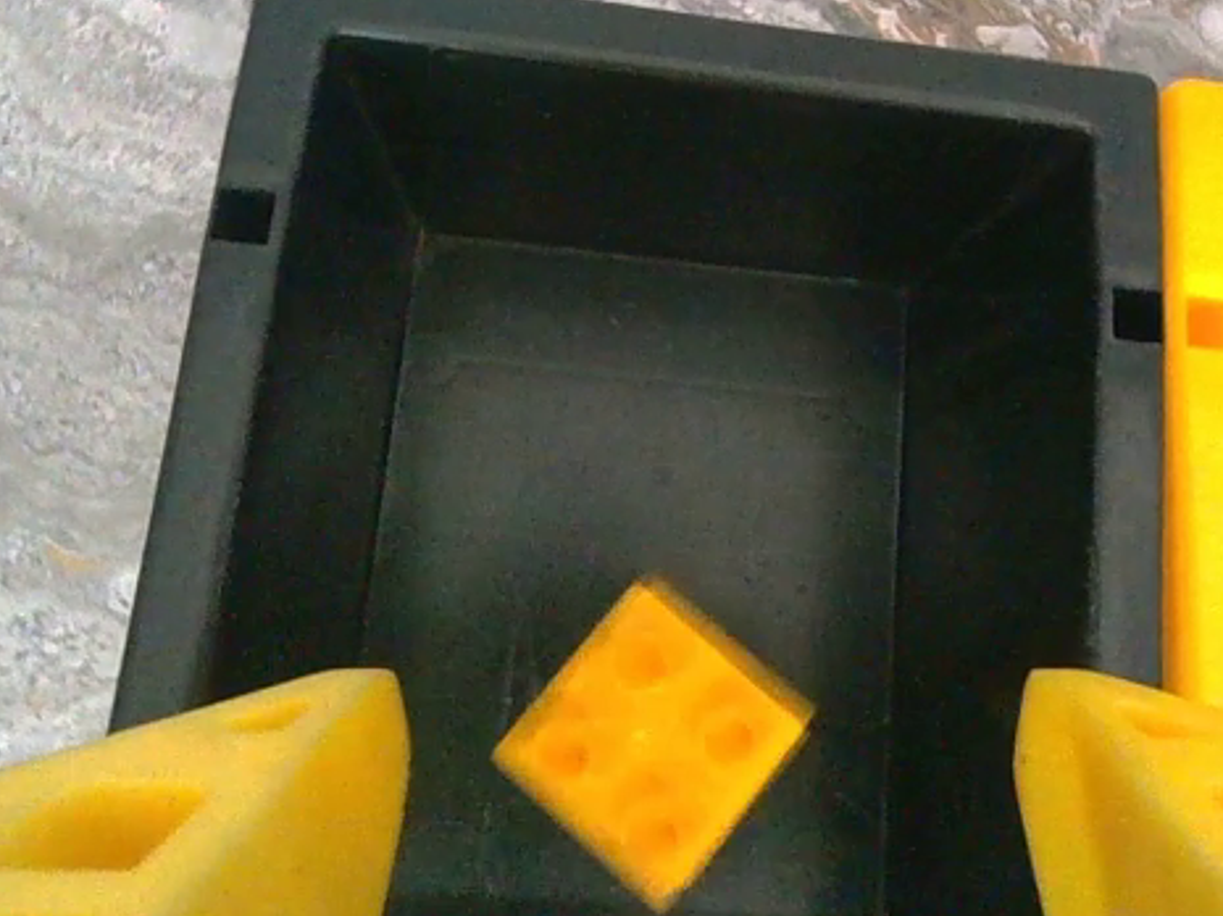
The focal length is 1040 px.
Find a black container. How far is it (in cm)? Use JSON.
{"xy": [587, 298], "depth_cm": 20.2}
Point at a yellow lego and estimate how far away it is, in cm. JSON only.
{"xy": [658, 735], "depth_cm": 14.9}
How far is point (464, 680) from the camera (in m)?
0.18
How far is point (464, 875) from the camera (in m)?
0.18
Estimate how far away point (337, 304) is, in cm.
14.8
